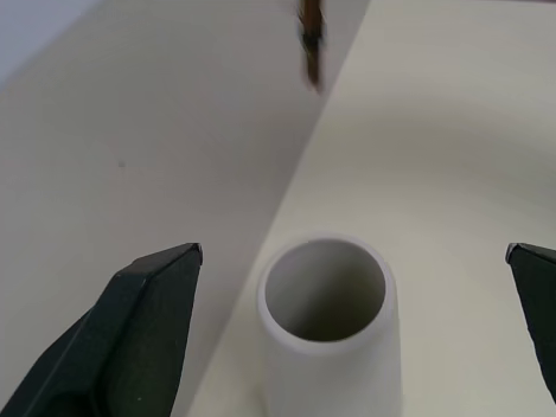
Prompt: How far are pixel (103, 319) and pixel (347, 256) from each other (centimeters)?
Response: 14.0 centimeters

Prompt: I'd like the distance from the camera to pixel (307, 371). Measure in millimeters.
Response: 175 millimeters

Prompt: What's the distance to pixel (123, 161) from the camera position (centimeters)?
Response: 46.2 centimeters

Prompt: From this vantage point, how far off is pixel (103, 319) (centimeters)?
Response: 6.9 centimeters

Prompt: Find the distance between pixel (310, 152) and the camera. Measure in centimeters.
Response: 43.7 centimeters

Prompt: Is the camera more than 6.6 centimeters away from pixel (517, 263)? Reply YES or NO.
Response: YES

